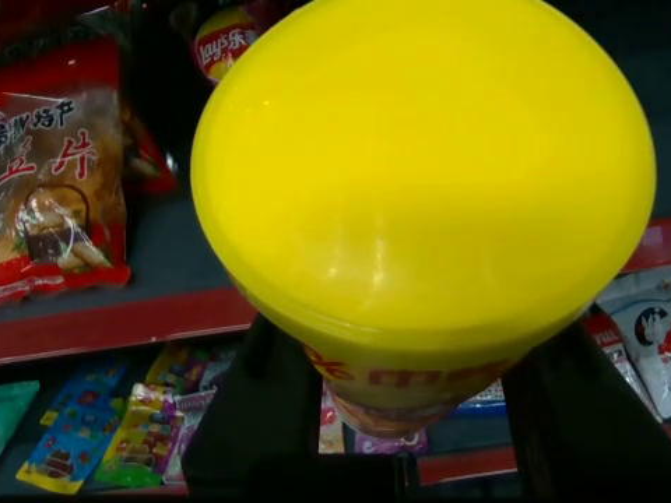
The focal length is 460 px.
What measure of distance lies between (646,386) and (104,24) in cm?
84.3

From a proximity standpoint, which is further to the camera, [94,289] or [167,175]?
[167,175]

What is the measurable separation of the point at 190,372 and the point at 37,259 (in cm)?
45.2

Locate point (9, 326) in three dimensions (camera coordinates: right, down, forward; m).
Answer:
(-0.296, 0.069, 0.434)

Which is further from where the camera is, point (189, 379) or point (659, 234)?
point (189, 379)

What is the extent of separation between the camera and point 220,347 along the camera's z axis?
0.865 metres

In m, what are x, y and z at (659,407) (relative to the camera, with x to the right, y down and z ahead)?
(0.464, 0.224, 0.604)

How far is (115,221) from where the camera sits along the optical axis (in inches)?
18.09

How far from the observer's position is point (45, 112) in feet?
1.581

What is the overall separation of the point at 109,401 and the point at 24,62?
578 millimetres

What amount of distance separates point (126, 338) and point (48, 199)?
152mm

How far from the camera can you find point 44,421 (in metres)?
0.840

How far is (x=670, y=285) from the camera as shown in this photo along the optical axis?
68.5 centimetres

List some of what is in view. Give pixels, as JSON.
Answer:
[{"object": "yellow lid", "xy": [422, 182]}]

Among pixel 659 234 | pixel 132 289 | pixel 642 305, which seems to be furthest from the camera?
pixel 642 305

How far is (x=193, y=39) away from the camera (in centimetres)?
49.4

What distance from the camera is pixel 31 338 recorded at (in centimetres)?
43.4

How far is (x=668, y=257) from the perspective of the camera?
1.111ft
